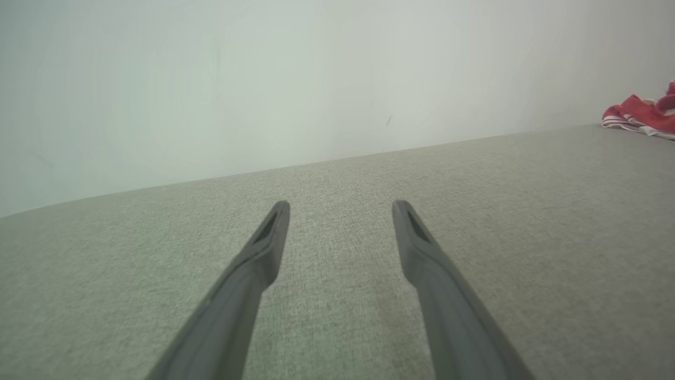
Operator: What's the distance to the spot at pixel (416, 265) from the camera position? In inches, please. Tell me briefly.
Robot: Somewhere near 3.2 inches.
Operator: Along the viewing direction, how far away is the spot at pixel (584, 43)? In inches, please. Tell me briefly.
Robot: 19.9 inches, roughly.
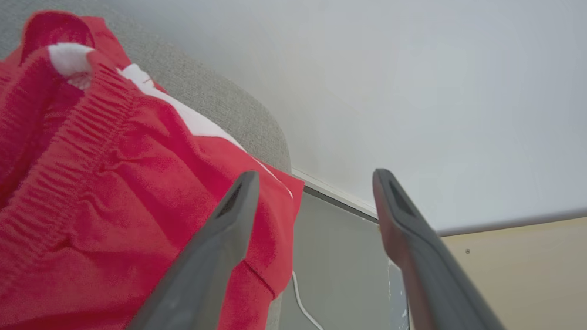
Operator: What's the distance to the spot at pixel (461, 100) from the camera position? In inches, please. Tell me briefly.
Robot: Somewhere near 16.0 inches.
Operator: Along the viewing direction, how far away is the spot at pixel (209, 9)? In inches, please. Tell me briefly.
Robot: 14.2 inches, roughly.
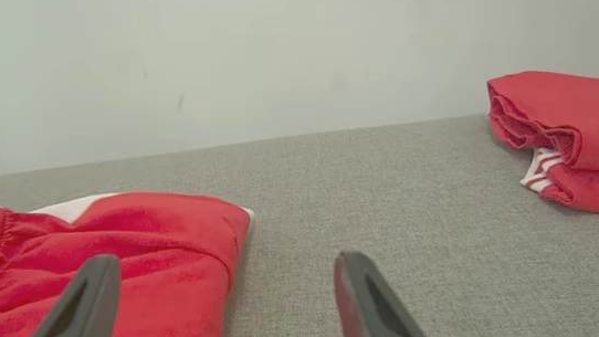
Operator: What's the distance to the spot at pixel (287, 55) from the camera position? In inches, please. Tell me briefly.
Robot: Somewhere near 25.6 inches.
Operator: Along the viewing direction, how far away is the spot at pixel (126, 4)? In inches, please. Tell me briefly.
Robot: 24.4 inches, roughly.
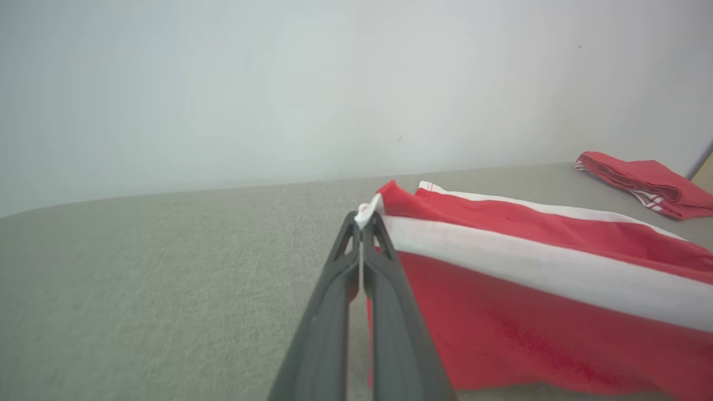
Operator: What's the distance to the spot at pixel (83, 345) from the camera position? In inches, please. Tell me briefly.
Robot: Somewhere near 6.7 inches.
Operator: Along the viewing direction, how far away is the spot at pixel (223, 260)? In inches, please. Tell me briefly.
Robot: 9.5 inches, roughly.
